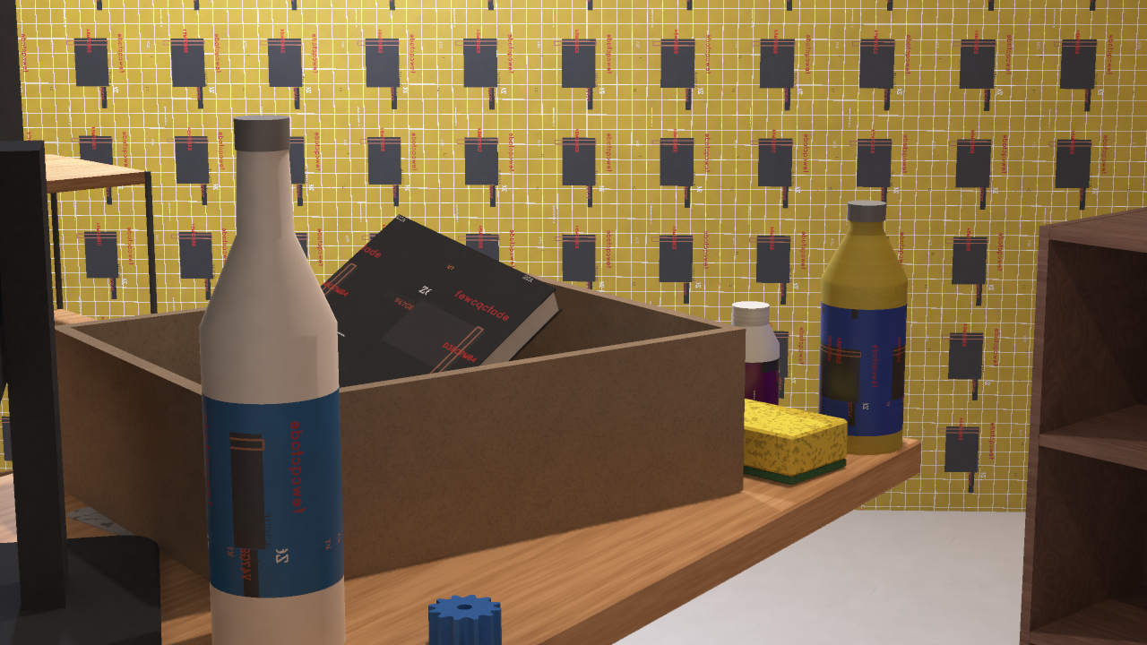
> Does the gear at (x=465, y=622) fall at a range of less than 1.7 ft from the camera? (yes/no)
No
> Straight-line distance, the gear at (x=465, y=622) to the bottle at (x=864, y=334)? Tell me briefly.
Roughly 1.7 ft in a straight line.
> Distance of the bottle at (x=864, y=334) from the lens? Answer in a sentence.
Its depth is about 4.8 ft.
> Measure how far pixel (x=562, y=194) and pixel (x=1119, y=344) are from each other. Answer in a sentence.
They're about 5.5 ft apart.
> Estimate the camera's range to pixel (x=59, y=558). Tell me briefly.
3.7 ft or so.
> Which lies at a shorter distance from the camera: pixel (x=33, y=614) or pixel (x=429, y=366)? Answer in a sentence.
Pixel (x=33, y=614) is nearer the lens.
